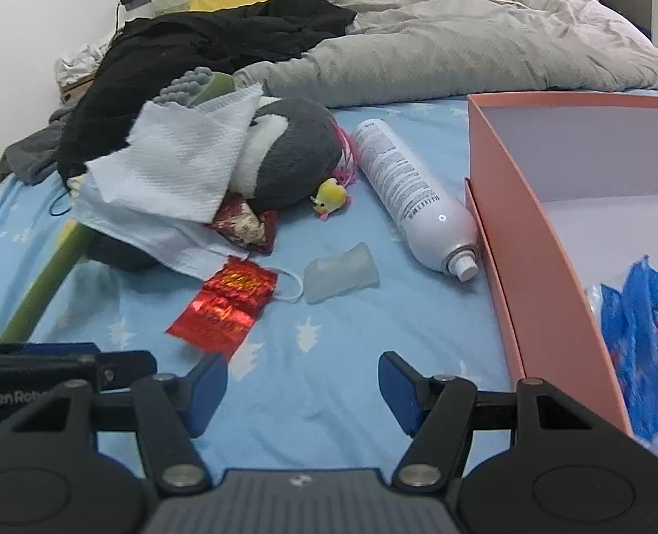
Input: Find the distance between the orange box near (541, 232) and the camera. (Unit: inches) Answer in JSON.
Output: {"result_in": 7.2}
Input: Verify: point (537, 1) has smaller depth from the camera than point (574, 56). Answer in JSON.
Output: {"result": false}
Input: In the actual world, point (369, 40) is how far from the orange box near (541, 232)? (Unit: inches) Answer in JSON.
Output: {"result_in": 19.9}
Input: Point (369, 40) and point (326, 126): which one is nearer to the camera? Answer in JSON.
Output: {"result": "point (326, 126)"}
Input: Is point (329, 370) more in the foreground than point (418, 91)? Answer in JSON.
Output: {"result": true}
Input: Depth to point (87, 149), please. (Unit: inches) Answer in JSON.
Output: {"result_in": 22.1}
